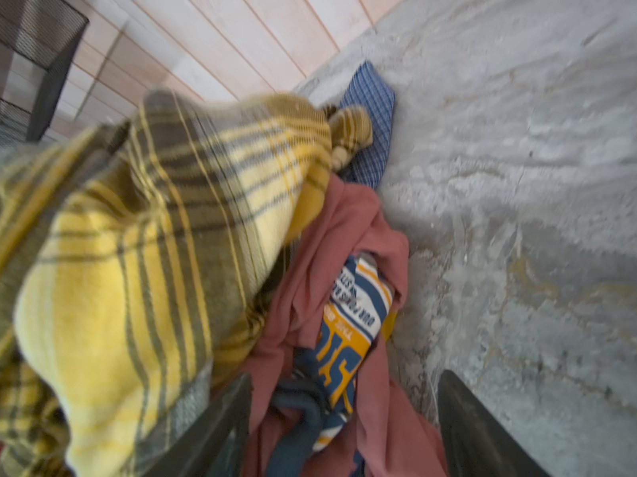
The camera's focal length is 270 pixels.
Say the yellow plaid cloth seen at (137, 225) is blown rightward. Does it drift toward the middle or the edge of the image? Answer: the middle
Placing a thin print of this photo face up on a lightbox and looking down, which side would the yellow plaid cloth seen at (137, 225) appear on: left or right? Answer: left
